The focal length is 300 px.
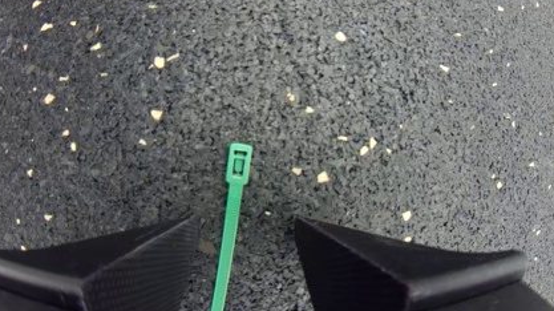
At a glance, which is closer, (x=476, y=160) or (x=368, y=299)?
(x=368, y=299)

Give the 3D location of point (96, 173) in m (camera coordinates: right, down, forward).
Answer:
(-0.075, 0.008, 0.110)

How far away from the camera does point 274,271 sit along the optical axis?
4.56 inches

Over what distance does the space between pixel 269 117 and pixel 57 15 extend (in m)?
0.117

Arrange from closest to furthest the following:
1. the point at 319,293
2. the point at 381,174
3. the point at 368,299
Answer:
the point at 368,299 → the point at 319,293 → the point at 381,174

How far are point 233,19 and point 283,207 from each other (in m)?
0.080

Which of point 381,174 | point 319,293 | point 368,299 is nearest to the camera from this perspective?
point 368,299

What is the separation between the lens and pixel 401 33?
12.3 cm

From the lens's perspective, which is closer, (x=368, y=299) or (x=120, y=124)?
(x=368, y=299)

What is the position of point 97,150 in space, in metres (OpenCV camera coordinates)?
(-0.074, -0.001, 0.110)

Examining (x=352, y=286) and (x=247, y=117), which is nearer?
(x=352, y=286)

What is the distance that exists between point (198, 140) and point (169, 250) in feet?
0.146

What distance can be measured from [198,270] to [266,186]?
44 mm

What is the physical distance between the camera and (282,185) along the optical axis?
0.383 feet

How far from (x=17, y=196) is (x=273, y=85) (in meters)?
0.132

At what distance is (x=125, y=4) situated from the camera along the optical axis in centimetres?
11.1

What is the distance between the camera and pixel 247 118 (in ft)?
0.380

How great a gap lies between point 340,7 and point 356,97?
0.042 m

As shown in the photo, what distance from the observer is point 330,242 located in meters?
0.091

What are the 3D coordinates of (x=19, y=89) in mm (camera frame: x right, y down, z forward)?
(-125, -32, 105)

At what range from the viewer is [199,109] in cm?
11.4

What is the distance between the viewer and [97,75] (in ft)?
0.361

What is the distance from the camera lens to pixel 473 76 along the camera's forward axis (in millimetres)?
127
